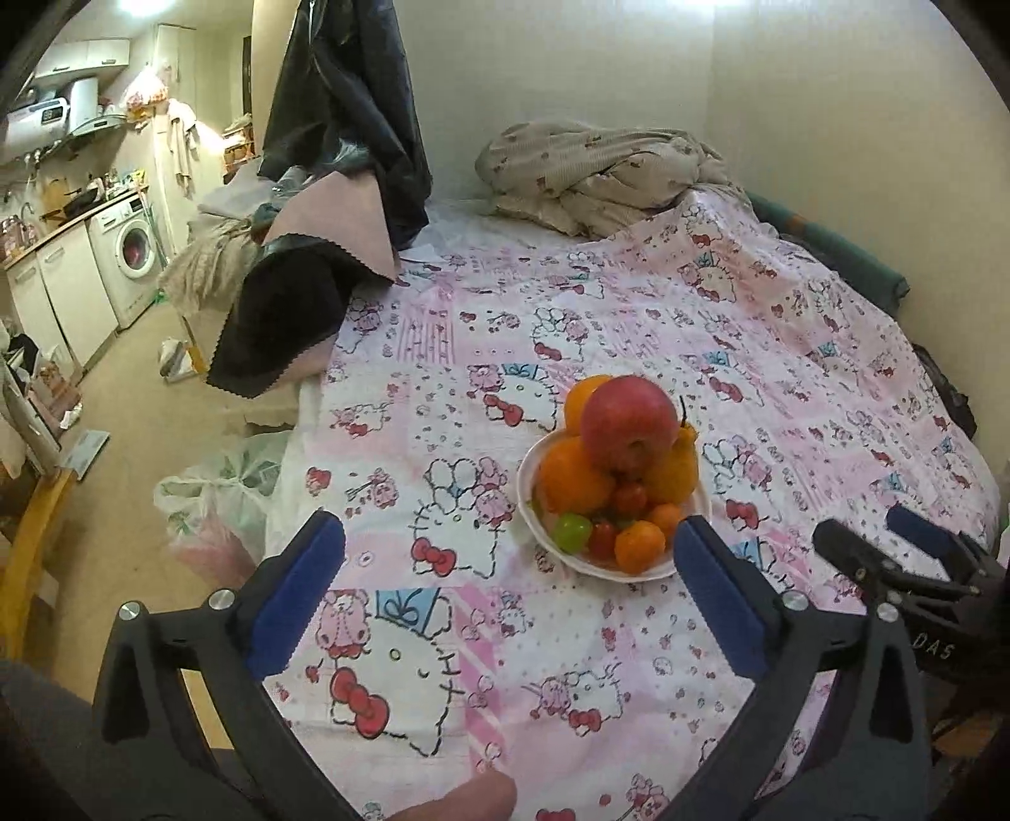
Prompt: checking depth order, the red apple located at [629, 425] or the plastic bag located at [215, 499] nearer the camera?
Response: The red apple

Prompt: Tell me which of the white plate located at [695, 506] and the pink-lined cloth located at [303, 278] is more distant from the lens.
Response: The pink-lined cloth

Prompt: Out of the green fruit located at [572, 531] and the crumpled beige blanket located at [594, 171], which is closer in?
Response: The green fruit

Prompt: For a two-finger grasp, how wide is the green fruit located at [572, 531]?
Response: 0.034 m

